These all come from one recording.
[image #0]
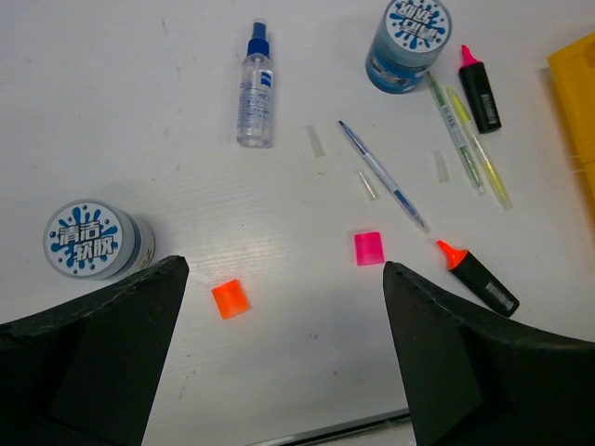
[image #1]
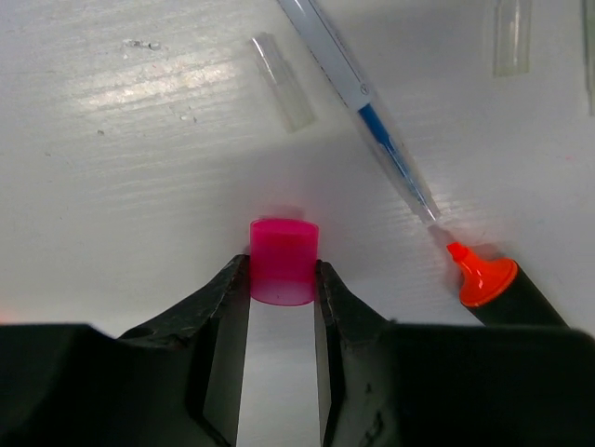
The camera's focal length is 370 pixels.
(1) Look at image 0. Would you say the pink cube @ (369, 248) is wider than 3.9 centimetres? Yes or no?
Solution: no
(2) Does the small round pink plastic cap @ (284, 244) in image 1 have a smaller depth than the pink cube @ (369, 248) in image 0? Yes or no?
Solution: yes
